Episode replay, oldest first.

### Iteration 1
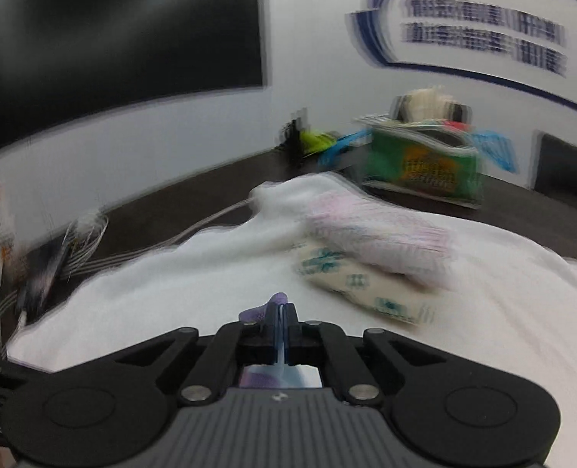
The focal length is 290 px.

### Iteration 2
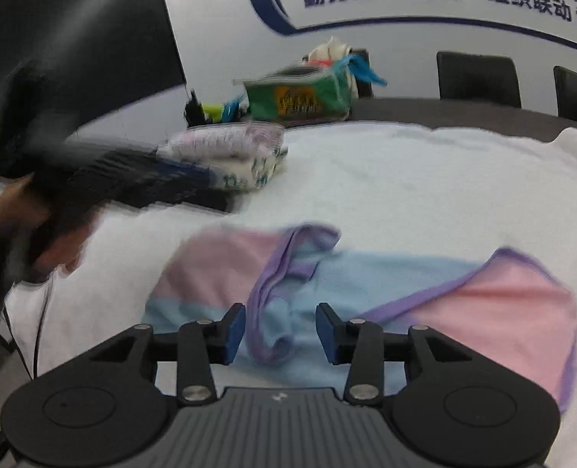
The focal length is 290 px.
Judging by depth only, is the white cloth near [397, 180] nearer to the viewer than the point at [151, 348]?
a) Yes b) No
b)
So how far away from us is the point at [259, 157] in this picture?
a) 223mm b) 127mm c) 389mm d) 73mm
c)
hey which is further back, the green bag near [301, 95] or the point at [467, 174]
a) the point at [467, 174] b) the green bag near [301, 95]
b)
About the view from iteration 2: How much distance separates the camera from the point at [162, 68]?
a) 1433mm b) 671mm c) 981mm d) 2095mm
d)
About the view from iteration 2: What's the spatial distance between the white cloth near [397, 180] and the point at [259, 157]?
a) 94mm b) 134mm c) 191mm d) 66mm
c)
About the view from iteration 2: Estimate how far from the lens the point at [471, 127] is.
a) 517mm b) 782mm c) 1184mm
a)
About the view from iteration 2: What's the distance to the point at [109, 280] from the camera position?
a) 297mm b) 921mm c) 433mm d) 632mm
a)
